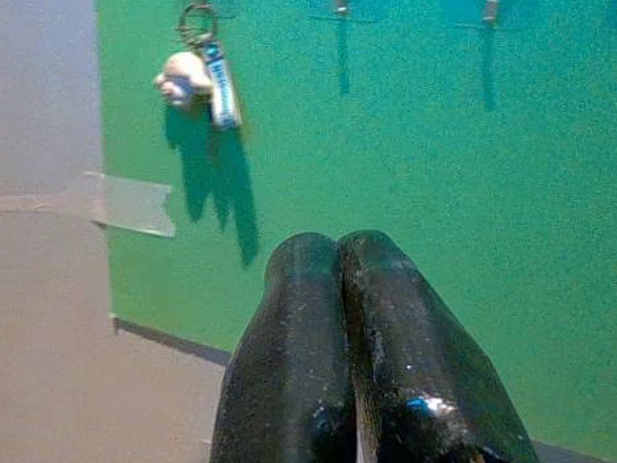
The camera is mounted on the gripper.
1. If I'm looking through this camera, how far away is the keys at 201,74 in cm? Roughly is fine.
33 cm
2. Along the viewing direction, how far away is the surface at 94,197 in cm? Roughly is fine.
42 cm
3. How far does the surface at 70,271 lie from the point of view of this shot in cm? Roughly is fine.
45 cm
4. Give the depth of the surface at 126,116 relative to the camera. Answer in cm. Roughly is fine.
38 cm
